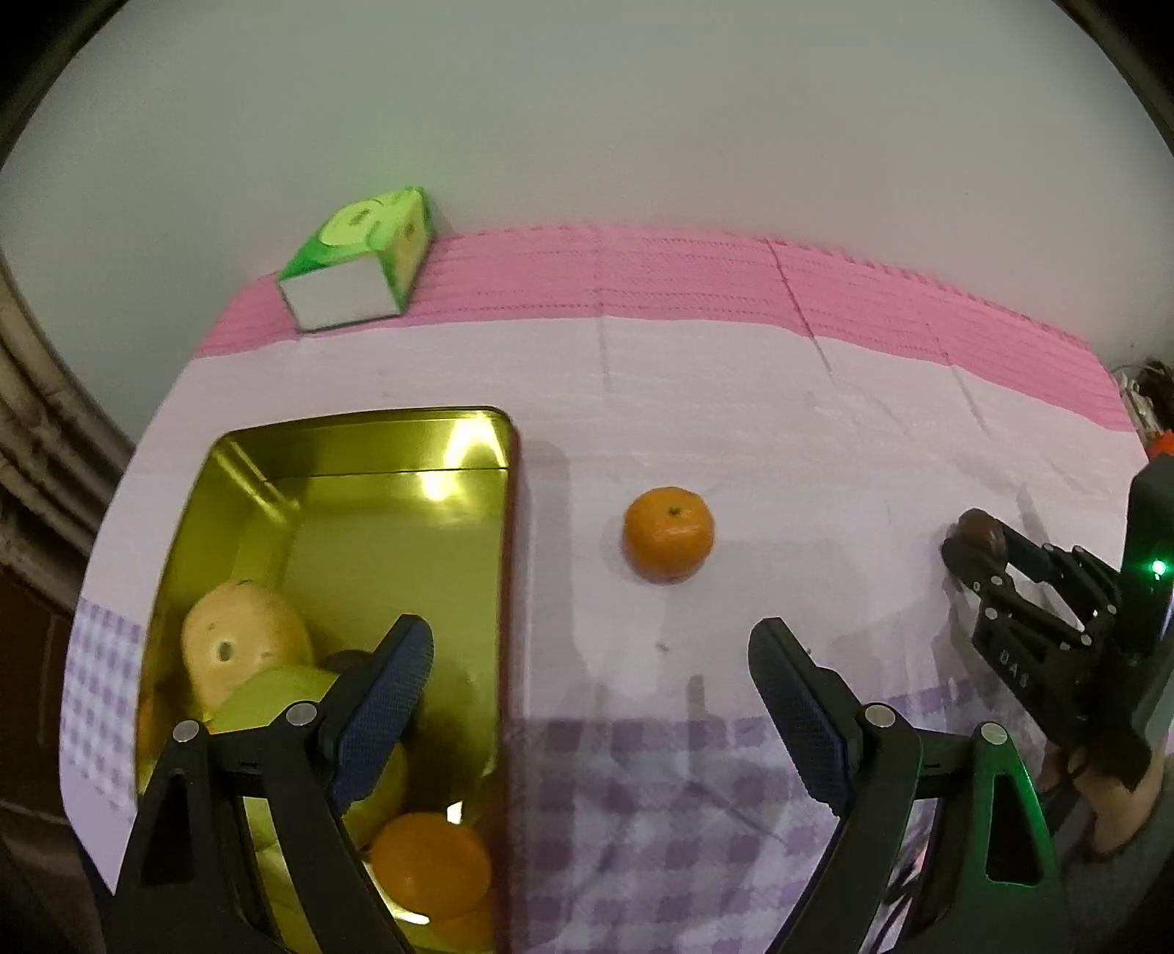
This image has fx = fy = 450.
In this photo, of the big green fruit near <266, 693> and the pale orange round fruit near <666, 521>, the more distant one is the pale orange round fruit.
